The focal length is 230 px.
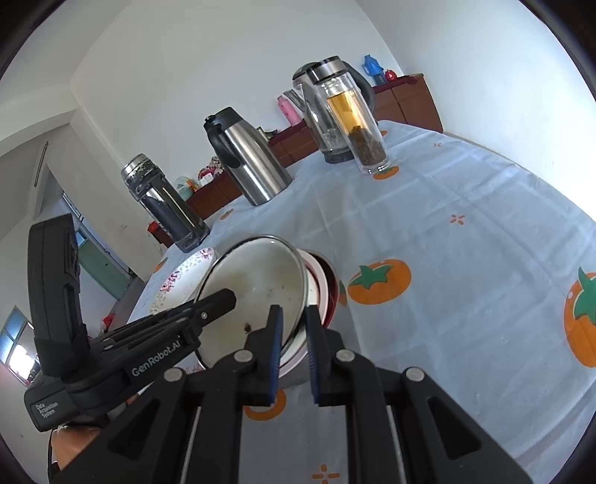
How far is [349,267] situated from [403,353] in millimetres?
117

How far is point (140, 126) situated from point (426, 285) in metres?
3.266

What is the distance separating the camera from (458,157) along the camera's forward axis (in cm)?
26.5

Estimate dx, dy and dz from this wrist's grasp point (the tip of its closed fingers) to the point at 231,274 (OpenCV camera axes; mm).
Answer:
(-51, -19, 57)

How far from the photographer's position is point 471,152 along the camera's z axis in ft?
0.838

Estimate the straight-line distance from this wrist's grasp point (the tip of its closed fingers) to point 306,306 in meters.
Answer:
0.012

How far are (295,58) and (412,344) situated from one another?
2.656m

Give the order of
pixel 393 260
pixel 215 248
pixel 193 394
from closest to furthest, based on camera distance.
pixel 193 394 → pixel 393 260 → pixel 215 248

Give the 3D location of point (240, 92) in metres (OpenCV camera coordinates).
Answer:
(-0.547, -1.761, 1.972)

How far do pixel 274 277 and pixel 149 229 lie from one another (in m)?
2.930

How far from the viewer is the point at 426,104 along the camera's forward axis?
1.623 m

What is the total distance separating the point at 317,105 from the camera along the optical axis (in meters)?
0.435

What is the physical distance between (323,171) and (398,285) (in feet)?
1.275

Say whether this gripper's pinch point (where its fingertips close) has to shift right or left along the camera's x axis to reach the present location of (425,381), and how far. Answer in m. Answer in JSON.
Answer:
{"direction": "right", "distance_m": 0.045}

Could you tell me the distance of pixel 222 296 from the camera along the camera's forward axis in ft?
0.554

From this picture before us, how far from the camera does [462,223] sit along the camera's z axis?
7.49 inches

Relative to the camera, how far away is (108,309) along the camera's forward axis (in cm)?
429.2

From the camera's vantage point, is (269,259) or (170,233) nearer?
(269,259)

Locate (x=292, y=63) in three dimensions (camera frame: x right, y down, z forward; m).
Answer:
(0.013, -2.004, 1.776)

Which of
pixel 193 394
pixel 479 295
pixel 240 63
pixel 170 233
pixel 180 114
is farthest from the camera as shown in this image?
pixel 180 114

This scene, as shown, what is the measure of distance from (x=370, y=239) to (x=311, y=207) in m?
0.165

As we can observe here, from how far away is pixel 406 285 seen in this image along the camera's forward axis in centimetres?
18.7

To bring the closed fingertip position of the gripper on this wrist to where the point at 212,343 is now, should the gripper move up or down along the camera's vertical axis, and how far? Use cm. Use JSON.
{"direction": "down", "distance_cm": 3.4}

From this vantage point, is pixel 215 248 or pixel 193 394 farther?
pixel 215 248

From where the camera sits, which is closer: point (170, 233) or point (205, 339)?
point (205, 339)

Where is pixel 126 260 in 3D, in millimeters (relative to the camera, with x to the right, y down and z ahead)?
(-3029, 99, 3413)

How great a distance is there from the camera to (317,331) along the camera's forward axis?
9.8 cm
